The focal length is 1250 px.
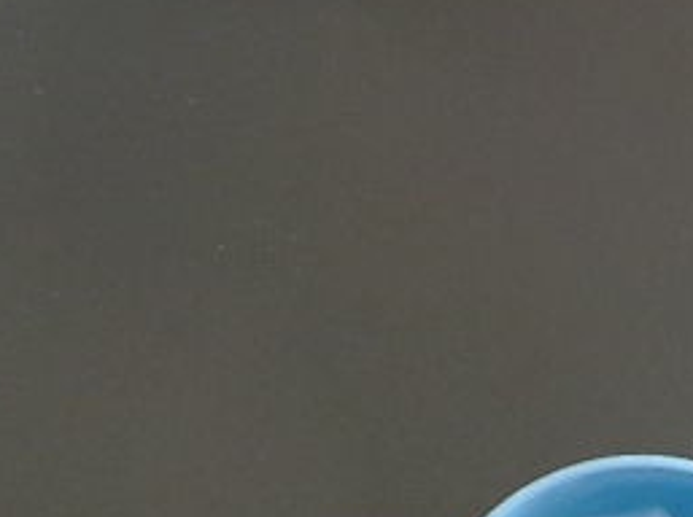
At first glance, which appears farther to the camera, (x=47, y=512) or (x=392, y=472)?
(x=47, y=512)

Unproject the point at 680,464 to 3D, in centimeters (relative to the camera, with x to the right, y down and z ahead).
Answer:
(5.3, 3.3, 19.5)

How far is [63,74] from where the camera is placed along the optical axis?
0.349 metres

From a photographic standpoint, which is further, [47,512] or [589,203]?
[47,512]

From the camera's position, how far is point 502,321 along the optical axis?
298 mm

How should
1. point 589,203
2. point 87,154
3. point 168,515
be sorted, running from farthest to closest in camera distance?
1. point 87,154
2. point 168,515
3. point 589,203

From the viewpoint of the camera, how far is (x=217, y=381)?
32.2 cm

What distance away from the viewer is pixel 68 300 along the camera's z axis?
0.339 m

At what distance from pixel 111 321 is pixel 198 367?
0.027 metres

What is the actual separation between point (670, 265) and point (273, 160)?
0.344 feet

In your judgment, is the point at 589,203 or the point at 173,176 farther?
the point at 173,176

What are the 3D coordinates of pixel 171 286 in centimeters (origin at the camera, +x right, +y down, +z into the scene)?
(-4.4, 0.7, 32.9)

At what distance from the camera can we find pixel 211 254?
0.326 meters

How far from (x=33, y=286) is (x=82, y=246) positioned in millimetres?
17

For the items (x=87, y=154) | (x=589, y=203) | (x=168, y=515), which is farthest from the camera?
(x=87, y=154)

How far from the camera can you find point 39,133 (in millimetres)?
348

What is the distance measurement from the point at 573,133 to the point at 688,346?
58 mm

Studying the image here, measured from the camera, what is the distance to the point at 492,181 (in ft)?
0.995

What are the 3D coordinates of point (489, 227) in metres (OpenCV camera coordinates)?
(0.035, -0.007, 0.302)

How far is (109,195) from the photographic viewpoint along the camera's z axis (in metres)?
0.339

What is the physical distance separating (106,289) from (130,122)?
4.4 centimetres

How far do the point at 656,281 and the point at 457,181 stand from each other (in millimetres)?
55

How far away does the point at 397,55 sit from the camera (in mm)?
316
